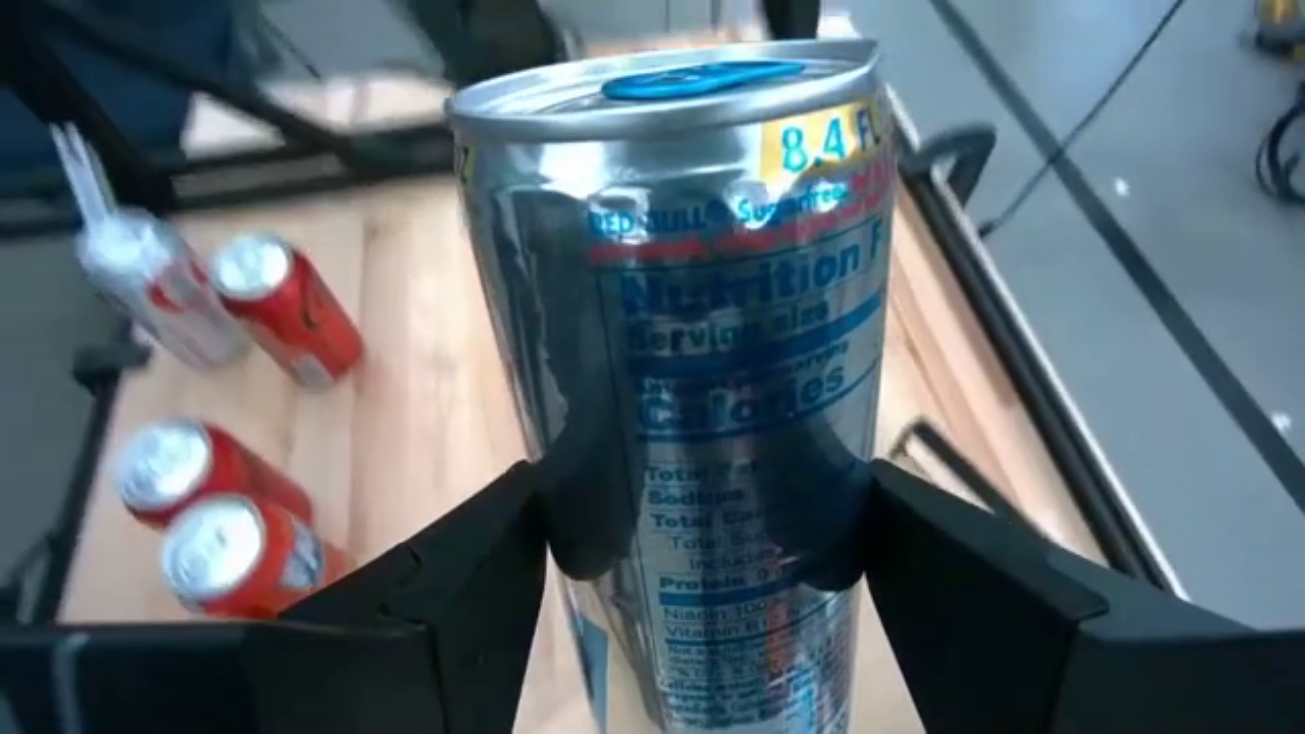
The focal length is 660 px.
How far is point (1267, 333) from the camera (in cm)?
156.8
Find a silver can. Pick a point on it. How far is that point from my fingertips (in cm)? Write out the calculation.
Where the fingertips would meet: at (710, 484), depth ≈ 10.9 cm
Silver can: at (684, 349), depth ≈ 7.2 cm
Forward = object depth - fingertip depth = 7.2 - 10.9 = -3.7 cm
Right of the fingertips ≈ -0.7 cm
Down from the fingertips ≈ -2.1 cm
Distance = √(forward² + right² + down²) = √((-3.7)² + (-0.7)² + (-2.1)²) = 4.3 cm
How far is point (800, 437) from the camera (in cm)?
8.0
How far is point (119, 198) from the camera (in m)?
0.60
